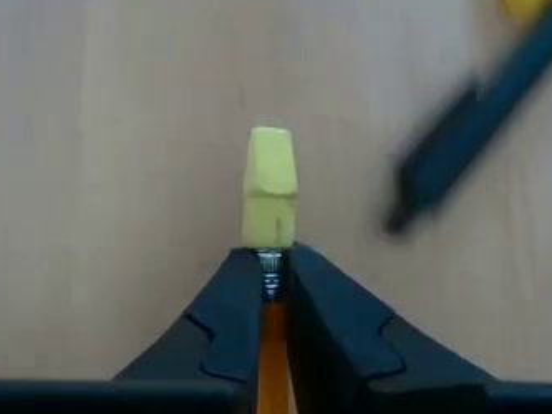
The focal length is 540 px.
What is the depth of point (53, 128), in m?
0.131
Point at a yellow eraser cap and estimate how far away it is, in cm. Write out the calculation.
Location: (269, 187)
Edge pixels: (244, 187), (297, 189)
Apparent span = √((297 - 244)² + (189 - 187)²) = 53 px
Real span ≈ 1.1 cm
Distance = focal length × real span / apparent span = 540 × 1.1 / 53 = 11.2 cm
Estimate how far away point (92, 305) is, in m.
0.120
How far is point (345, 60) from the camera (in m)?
0.139
